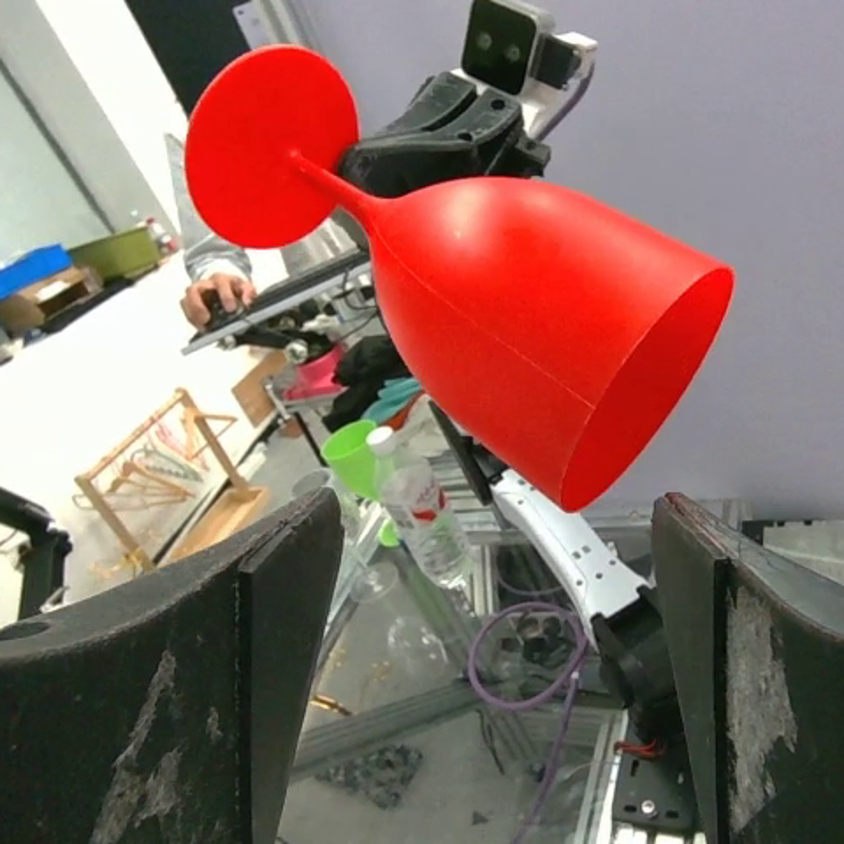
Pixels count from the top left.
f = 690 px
Relative to the gripper, how far over to the left or right is the stem? Measure in centimeters. Reply in plain English.
Answer:
For the stem: 5.2 centimetres left.
How much farther forward along the tool axis is the stem than the fingertips? Measure in centimeters. Reply in plain English.
Answer:
Looks like 11.7 centimetres.
